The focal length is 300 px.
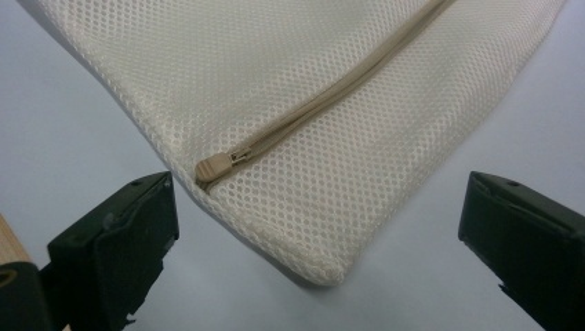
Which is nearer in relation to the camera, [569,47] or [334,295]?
[334,295]

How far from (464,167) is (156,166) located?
16.6 centimetres

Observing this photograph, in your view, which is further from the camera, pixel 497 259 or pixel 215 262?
pixel 215 262

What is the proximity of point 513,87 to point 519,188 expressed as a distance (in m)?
0.169

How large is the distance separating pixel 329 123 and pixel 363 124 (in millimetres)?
20

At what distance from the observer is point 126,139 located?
0.507 ft

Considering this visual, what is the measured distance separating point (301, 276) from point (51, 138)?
5.54 inches

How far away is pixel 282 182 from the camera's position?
146 millimetres

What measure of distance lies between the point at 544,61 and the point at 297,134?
204 mm

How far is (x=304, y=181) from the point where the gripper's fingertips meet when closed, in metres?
0.035

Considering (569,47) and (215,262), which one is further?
(569,47)

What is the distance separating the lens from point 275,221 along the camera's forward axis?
0.450ft

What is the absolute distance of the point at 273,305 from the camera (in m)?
0.126

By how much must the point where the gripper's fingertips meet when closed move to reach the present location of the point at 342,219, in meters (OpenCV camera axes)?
(0.015, 0.019, 0.028)

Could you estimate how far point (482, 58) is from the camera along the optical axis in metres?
0.200

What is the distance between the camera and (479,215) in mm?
81

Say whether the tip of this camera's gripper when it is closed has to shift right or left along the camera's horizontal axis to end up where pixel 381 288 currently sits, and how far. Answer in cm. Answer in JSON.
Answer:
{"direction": "right", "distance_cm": 3.1}

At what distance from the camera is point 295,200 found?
14.3 cm

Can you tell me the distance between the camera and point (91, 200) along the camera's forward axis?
0.453ft

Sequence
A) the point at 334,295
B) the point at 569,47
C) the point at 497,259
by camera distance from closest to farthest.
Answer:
the point at 497,259 < the point at 334,295 < the point at 569,47

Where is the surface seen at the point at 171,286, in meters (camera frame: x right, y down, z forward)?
(-0.050, 0.051, 0.125)

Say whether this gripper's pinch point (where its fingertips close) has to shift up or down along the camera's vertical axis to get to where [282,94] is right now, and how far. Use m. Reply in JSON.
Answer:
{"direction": "up", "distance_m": 0.047}

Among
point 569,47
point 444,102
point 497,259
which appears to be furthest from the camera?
point 569,47

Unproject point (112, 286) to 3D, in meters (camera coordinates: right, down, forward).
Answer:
(-0.036, 0.025, 0.060)

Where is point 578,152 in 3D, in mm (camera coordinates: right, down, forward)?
(179, -8, 186)

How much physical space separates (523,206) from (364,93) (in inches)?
4.78

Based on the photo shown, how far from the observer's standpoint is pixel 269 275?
0.433 ft
